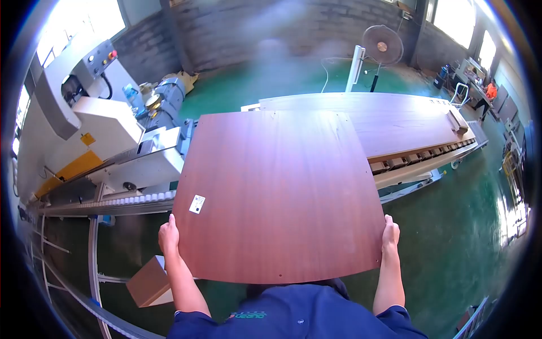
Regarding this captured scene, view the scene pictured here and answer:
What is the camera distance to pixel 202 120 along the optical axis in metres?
0.766

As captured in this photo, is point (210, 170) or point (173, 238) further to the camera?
point (210, 170)

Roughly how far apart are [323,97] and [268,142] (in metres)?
0.488

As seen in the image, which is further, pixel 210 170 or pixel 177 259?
pixel 210 170

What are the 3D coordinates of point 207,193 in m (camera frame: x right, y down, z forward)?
(-0.216, 0.098, 0.553)

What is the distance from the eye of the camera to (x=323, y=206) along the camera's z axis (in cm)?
52.2

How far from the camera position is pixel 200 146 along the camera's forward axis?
0.682 meters

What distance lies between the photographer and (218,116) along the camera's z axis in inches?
30.54

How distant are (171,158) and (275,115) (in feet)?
2.000

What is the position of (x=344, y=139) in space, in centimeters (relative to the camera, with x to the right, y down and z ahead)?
(31.0, -10.8, 69.1)

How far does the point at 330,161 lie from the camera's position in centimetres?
62.4

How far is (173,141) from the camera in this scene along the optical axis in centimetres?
106.7

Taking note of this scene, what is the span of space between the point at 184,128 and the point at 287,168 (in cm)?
98.5

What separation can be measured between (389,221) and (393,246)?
0.079 metres

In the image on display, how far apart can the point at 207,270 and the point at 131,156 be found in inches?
29.77

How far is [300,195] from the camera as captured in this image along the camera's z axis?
547 mm

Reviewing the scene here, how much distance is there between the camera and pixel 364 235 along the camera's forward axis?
1.511 ft

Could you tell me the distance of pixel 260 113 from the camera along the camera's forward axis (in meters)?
0.775

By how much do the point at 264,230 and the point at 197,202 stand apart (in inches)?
9.47

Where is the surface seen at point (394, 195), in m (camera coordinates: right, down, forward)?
(1.255, 0.321, 1.431)
